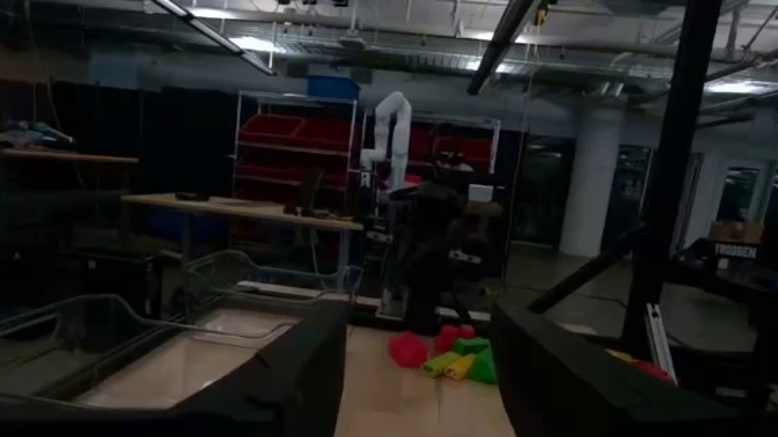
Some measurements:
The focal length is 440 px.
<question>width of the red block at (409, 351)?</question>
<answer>I'd say 5.7 centimeters.</answer>
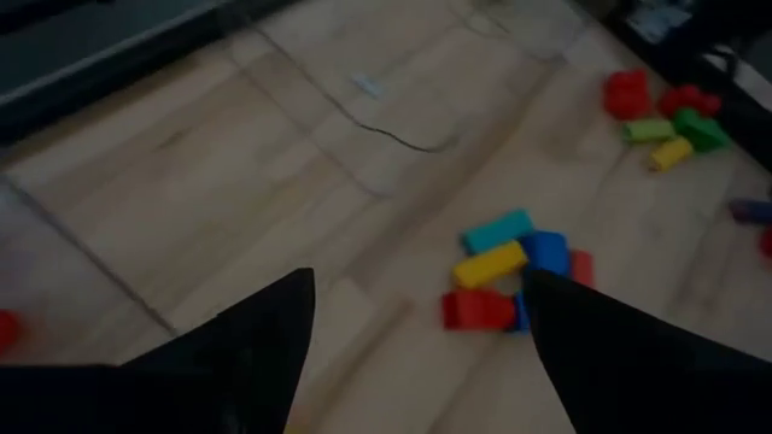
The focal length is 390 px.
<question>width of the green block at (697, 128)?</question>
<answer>I'd say 4.1 centimeters.</answer>
